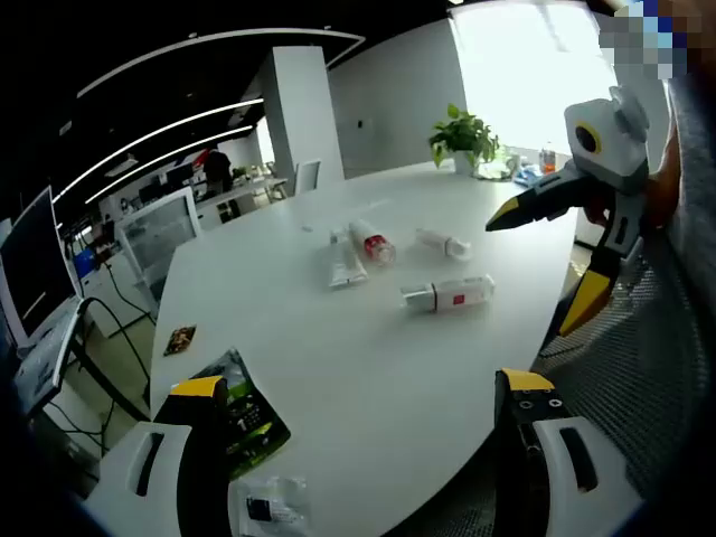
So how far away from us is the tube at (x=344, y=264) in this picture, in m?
0.39 metres
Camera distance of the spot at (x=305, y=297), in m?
0.35 metres
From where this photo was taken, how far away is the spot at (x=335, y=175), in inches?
115 inches
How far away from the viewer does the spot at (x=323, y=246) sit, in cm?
51 centimetres
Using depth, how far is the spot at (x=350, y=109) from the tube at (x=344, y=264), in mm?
3563 millimetres
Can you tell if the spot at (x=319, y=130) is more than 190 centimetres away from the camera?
yes
